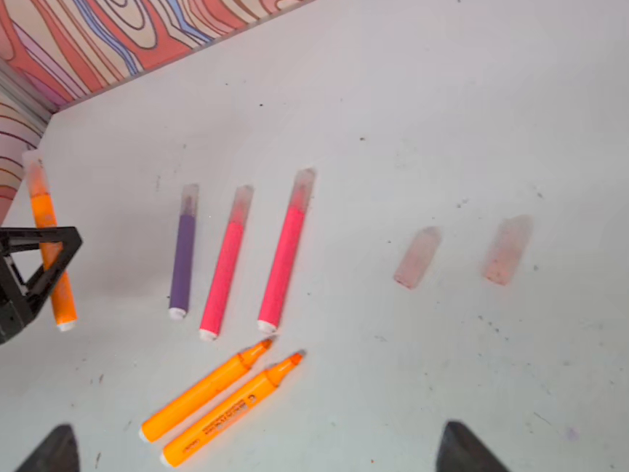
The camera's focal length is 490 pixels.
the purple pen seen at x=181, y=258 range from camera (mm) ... 445
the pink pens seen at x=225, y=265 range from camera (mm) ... 419
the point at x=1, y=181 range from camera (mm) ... 720
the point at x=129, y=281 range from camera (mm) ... 479
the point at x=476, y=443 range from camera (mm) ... 93
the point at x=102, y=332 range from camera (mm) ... 462
